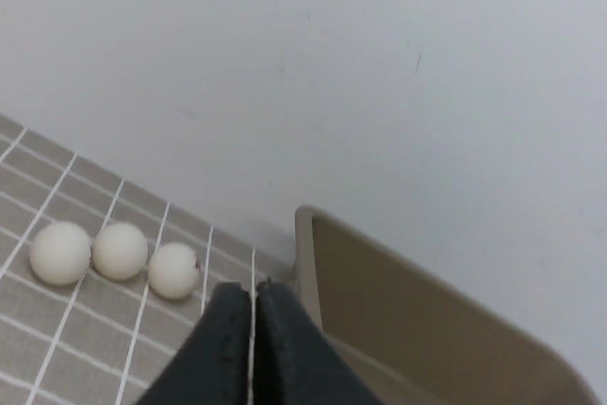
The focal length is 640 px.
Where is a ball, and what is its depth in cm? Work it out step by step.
Pixel: (60, 248)
Endpoints: (60, 222), (60, 284)
Size in pixels = 284 - 222 = 62 px
Actual size ~ 4.3 cm
Distance = focal length * actual size / size in pixels = 640 * 4.3 / 62 = 44.4 cm
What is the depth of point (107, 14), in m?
0.54
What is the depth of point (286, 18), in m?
0.54
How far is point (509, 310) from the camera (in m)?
0.67
